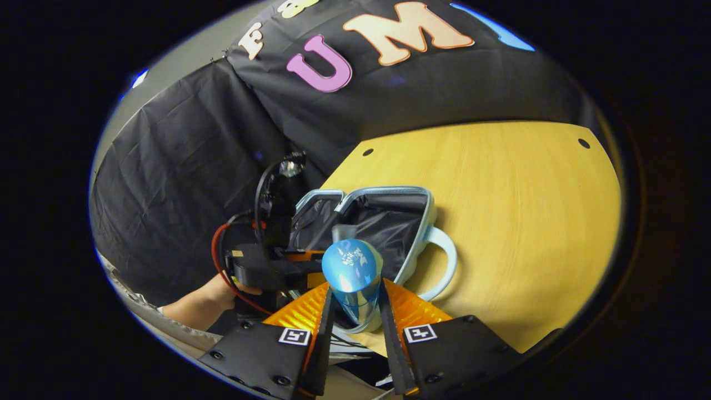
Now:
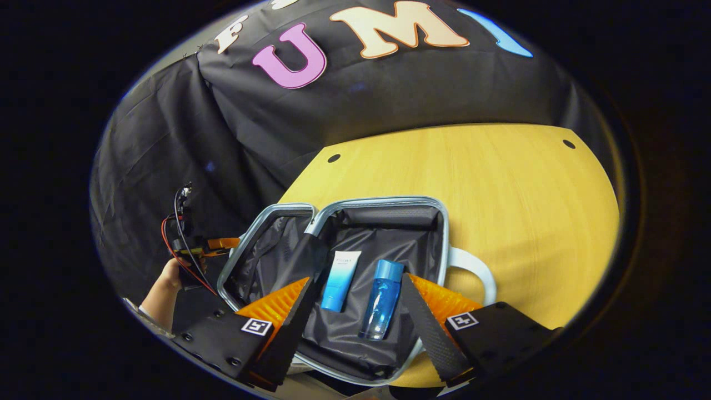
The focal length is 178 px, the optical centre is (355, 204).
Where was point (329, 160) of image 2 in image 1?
[363, 153]
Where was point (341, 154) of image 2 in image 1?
[374, 148]
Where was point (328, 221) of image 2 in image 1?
[352, 204]
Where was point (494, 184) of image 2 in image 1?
[495, 179]
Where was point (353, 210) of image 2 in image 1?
[371, 196]
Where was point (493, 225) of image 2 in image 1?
[484, 215]
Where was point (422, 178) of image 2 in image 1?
[434, 171]
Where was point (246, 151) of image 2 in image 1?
[293, 144]
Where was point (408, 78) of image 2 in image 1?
[426, 80]
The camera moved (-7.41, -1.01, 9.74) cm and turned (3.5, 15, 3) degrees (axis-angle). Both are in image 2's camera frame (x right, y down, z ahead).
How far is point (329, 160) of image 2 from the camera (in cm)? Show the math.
Same point in image 1: (363, 153)
Lens distortion: too large to triangulate
Depth ≈ 64.0 cm
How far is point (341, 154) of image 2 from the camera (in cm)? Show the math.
Same point in image 1: (374, 148)
Lens distortion: too large to triangulate
Depth ≈ 63.5 cm
